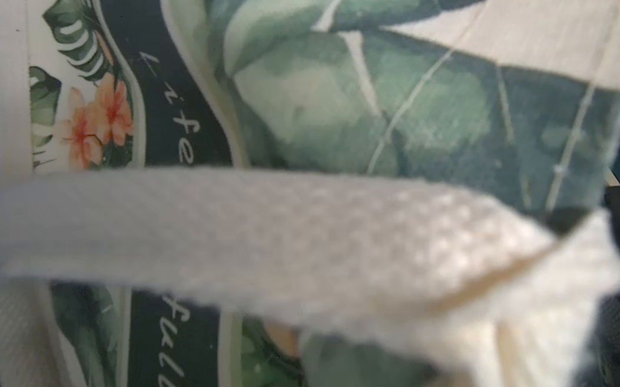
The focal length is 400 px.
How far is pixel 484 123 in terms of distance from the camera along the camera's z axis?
0.05m

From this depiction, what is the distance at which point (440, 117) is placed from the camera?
0.06 metres

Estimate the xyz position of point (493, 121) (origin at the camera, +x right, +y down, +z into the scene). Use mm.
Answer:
(27, -10, 53)

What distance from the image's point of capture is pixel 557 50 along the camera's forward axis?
51mm

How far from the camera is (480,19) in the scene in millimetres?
57

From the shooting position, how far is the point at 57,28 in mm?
179

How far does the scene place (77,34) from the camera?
0.17m

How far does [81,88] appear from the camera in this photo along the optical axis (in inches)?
7.10

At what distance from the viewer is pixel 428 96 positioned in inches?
2.28

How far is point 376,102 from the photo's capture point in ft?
0.20
